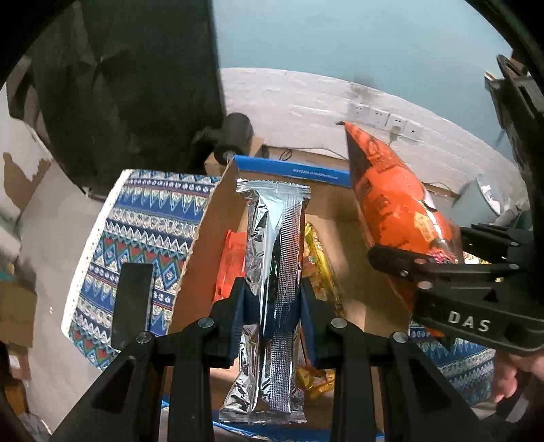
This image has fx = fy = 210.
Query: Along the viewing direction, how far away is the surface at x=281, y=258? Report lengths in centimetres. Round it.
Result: Depth: 11 cm.
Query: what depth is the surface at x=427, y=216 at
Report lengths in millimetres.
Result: Looks like 100 mm.
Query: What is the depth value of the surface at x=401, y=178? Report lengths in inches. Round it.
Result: It's 4 in away.
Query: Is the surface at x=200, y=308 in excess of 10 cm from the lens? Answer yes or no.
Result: Yes.
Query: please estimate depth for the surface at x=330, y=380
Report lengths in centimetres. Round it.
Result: It's about 20 cm away.
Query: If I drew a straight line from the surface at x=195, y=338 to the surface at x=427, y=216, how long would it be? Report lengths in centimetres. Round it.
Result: Roughly 14 cm.
